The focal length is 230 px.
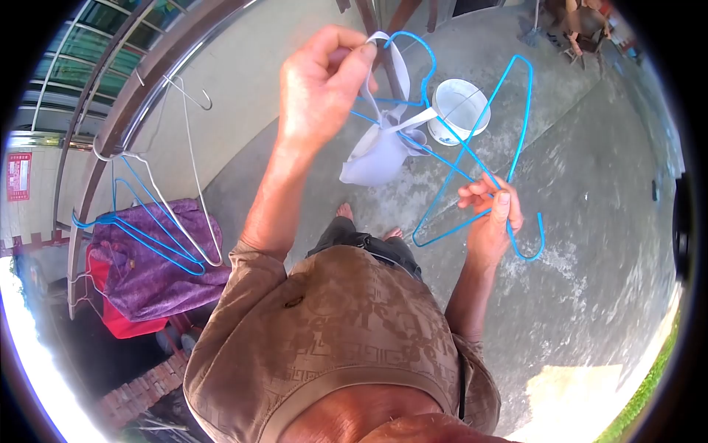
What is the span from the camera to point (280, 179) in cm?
21.8

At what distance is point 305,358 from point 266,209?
0.17 meters

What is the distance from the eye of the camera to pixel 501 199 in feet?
0.73

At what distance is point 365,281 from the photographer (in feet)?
0.95

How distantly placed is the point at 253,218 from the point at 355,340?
0.19 meters

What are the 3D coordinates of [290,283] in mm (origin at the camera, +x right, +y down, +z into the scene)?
(-79, 78, 313)

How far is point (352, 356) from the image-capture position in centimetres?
16.8

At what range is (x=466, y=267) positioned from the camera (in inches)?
12.67

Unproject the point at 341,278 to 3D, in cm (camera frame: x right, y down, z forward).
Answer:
(-0.5, 6.6, 30.1)

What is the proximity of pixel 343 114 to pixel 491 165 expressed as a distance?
131.8 cm

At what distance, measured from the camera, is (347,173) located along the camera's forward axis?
0.42m

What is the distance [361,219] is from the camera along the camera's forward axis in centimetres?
136.6

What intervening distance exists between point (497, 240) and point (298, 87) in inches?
11.32

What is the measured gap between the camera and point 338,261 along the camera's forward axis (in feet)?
1.20

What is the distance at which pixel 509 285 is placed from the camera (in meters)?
1.24

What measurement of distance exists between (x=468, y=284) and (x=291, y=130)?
329 mm

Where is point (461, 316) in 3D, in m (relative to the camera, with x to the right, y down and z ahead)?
(0.197, 0.148, 0.329)

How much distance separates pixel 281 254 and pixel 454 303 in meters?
0.30
